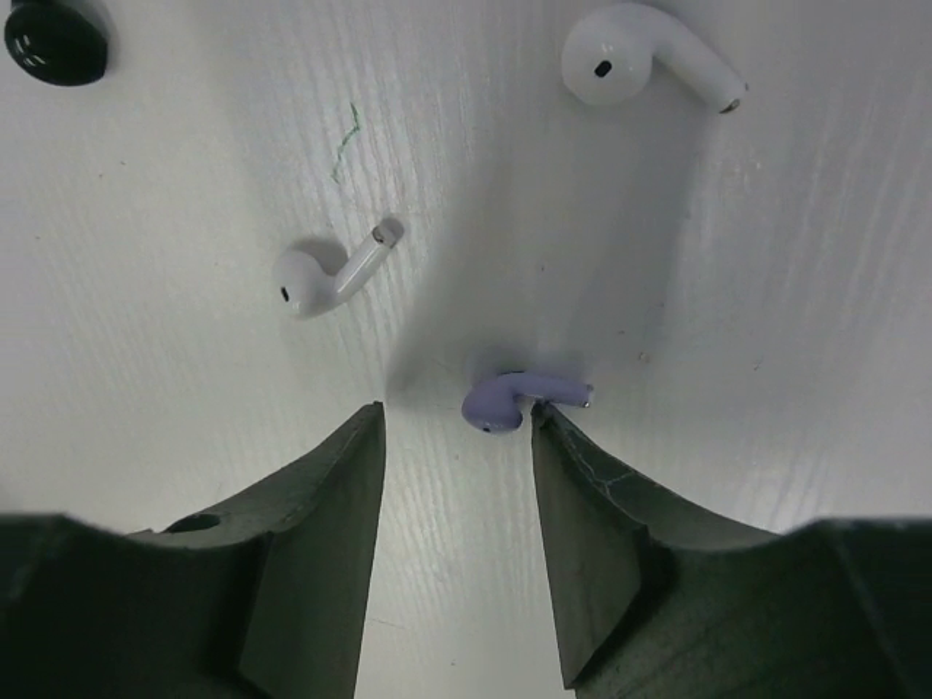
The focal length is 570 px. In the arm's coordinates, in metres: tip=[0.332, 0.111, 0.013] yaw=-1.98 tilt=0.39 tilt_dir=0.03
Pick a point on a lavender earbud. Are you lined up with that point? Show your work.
Lavender earbud: at (490, 407)
Where the gripper would land: (460, 410)
Gap right in the picture ≈ 0.009 m
Gap up in the picture ≈ 0.003 m
Picture right, in the arm's axes = (cos(yaw), sin(yaw)) = (cos(-1.98), sin(-1.98)) = (-0.398, -0.917)
Picture up, in the arm's axes = (-sin(yaw), cos(yaw)) = (0.917, -0.398)
Move = gap right × picture right + gap up × picture up = 0.009 × (-0.398, -0.917) + 0.003 × (0.917, -0.398) = (-0.001, -0.009) m
Goal = tip + move = (0.332, 0.111) + (-0.001, -0.009) = (0.331, 0.102) m
Length of the move = √((-0.001)² + (-0.009)²) = 0.009 m
Lined up (within 0.02 m)? 0.009 < 0.02, so yes
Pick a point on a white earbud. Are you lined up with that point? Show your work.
White earbud: at (609, 50)
Where the gripper would land: (460, 410)
Gap right in the picture ≈ 0.028 m
Gap up in the picture ≈ 0.086 m
Picture right, in the arm's axes = (cos(yaw), sin(yaw)) = (cos(-1.98), sin(-1.98)) = (-0.398, -0.917)
Picture up, in the arm's axes = (-sin(yaw), cos(yaw)) = (0.917, -0.398)
Move = gap right × picture right + gap up × picture up = 0.028 × (-0.398, -0.917) + 0.086 × (0.917, -0.398) = (0.068, -0.060) m
Goal = tip + move = (0.332, 0.111) + (0.068, -0.060) = (0.400, 0.051) m
Length of the move = √(0.068² + (-0.060)²) = 0.091 m
Lined up (within 0.02 m)? 0.091 ≥ 0.02, so no
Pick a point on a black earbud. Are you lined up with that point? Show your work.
Black earbud: at (53, 42)
Where the gripper would land: (460, 410)
Gap right in the picture ≈ -0.080 m
Gap up in the picture ≈ 0.085 m
Picture right, in the arm's axes = (cos(yaw), sin(yaw)) = (cos(-1.98), sin(-1.98)) = (-0.398, -0.917)
Picture up, in the arm's axes = (-sin(yaw), cos(yaw)) = (0.917, -0.398)
Move = gap right × picture right + gap up × picture up = -0.080 × (-0.398, -0.917) + 0.085 × (0.917, -0.398) = (0.110, 0.040) m
Goal = tip + move = (0.332, 0.111) + (0.110, 0.040) = (0.442, 0.151) m
Length of the move = √(0.110² + 0.040²) = 0.117 m
Lined up (within 0.02 m)? 0.117 ≥ 0.02, so no
